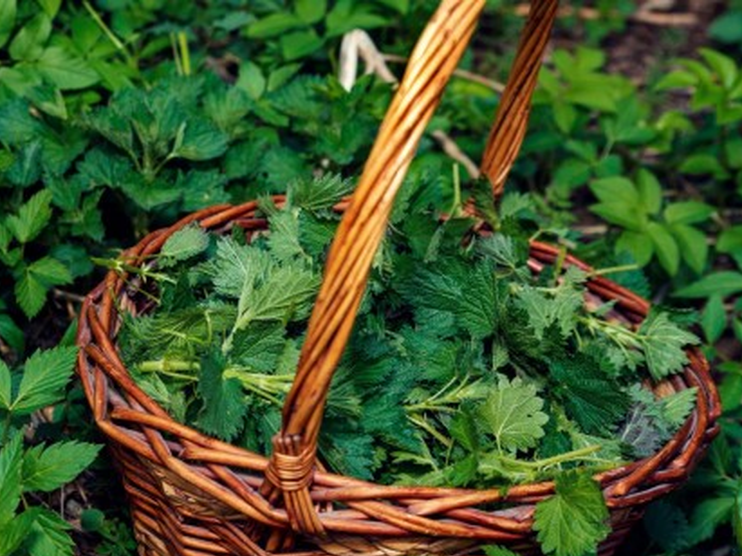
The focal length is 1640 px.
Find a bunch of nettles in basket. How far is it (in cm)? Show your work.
Position in the image: (412, 345)
Edges: (125, 318), (694, 394)
Apparent size = sqrt((694 - 125)**2 + (394 - 318)**2) = 574 px
Actual size ~ 36.2 cm
Depth = focal length * actual size / apparent size = 1640 * 36.2 / 574 = 103.4 cm
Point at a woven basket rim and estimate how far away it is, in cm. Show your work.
Position in the image: (410, 493)
Edges: (80, 336), (686, 466)
Apparent size = sqrt((686 - 80)**2 + (466 - 336)**2) = 620 px
Actual size ~ 36.8 cm
Depth = focal length * actual size / apparent size = 1640 * 36.8 / 620 = 97.3 cm
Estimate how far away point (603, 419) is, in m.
1.03
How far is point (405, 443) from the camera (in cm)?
99.9
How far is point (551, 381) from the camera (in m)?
1.06
